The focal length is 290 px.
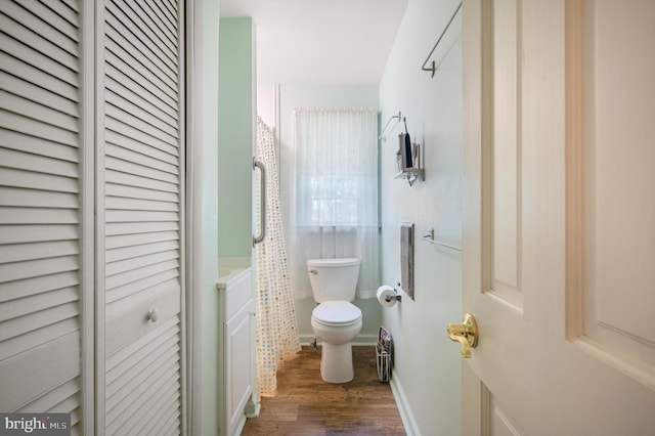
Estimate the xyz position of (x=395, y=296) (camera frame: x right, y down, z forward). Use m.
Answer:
(0.47, 0.54, 1.99)

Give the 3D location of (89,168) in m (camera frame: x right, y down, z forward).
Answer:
(-0.50, -0.10, 0.61)

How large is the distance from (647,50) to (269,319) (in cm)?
227

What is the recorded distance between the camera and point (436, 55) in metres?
1.23

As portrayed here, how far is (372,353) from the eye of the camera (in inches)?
107

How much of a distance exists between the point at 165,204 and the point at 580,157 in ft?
3.34

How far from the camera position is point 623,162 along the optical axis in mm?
300

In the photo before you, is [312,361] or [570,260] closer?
[570,260]

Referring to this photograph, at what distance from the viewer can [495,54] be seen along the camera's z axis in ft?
1.77

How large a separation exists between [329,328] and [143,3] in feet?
6.50

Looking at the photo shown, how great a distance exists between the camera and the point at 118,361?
0.71 meters

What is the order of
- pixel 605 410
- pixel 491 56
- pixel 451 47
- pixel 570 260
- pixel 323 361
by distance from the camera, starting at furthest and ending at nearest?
1. pixel 323 361
2. pixel 451 47
3. pixel 491 56
4. pixel 570 260
5. pixel 605 410

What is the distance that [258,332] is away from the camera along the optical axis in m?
2.13

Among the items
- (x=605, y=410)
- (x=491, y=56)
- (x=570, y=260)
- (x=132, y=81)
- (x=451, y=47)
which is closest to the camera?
(x=605, y=410)

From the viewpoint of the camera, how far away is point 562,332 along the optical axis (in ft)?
1.20

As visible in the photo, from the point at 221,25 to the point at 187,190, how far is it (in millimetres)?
1430

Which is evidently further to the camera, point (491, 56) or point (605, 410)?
point (491, 56)

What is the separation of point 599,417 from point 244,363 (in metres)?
1.67

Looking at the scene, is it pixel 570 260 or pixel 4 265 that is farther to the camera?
pixel 4 265

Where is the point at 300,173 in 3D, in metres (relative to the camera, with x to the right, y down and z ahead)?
(-0.27, -0.44, 2.83)

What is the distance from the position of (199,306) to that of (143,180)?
1.68 ft

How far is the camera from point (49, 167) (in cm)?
53

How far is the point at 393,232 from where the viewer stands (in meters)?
2.25
